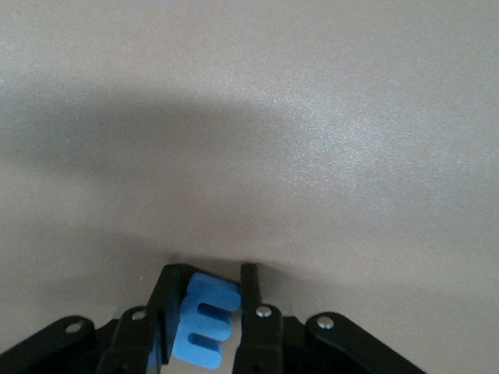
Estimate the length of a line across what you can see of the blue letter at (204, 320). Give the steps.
Actual span ≈ 2.2 cm
Opposite edges: (180, 312), (231, 329)
Span in pixels = √((231 − 180)² + (329 − 312)²) = 54 px
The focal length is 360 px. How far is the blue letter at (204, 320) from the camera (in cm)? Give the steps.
Depth = focal length × actual span / span in pixels = 360 × 2.2 / 54 = 14.7 cm
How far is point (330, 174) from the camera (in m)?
0.154
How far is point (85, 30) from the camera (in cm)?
15.0
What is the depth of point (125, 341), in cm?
10.0
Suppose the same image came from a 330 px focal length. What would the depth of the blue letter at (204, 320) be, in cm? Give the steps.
Depth = focal length × actual span / span in pixels = 330 × 2.2 / 54 = 13.4 cm
